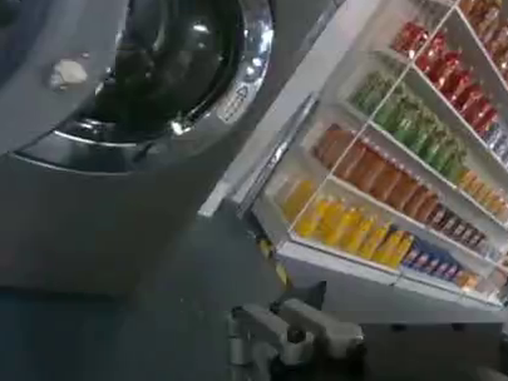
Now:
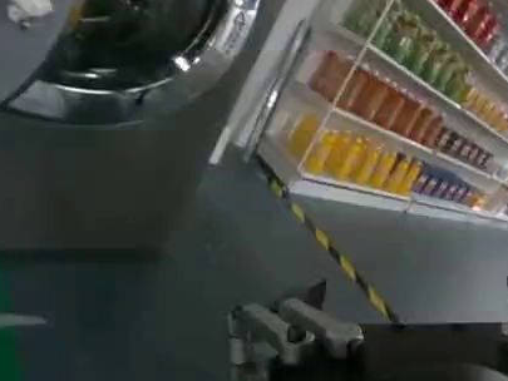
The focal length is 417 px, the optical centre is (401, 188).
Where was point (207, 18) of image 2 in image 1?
[215, 85]
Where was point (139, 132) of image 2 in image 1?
[135, 180]
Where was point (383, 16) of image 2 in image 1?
[386, 97]
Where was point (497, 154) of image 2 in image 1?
[491, 237]
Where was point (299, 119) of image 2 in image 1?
[296, 183]
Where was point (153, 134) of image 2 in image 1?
[147, 184]
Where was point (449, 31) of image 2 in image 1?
[449, 117]
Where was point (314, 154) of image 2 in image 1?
[306, 218]
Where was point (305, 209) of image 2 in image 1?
[288, 272]
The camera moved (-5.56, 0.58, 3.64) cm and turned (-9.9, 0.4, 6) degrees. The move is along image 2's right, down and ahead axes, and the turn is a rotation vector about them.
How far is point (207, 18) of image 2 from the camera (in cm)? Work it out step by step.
Same point in image 1: (215, 85)
Lens distortion: small
Corrected for the turn = (215, 85) rotated by (9.9, -0.4, -6) degrees = (187, 26)
Shift in x = 187 - 207 = -20 px
Pixels from centre = 187 - 401 = -214 px
Depth = (focal length × move right - pixels from centre × move ahead) / shift = (417 × (-5.56) - (-214) × 3.64) / (-20) = (-2318.52 - (-778.96)) / (-20) = -1539.56 / (-20) = 77.0 cm
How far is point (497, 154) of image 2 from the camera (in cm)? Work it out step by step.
Same point in image 1: (491, 237)
Lens distortion: small
Corrected for the turn = (491, 237) rotated by (9.9, -0.4, -6) degrees = (488, 155)
Shift in x = 488 - 497 = -9 px, too small to triangulate
Depth by eye ≈ 326.6 cm
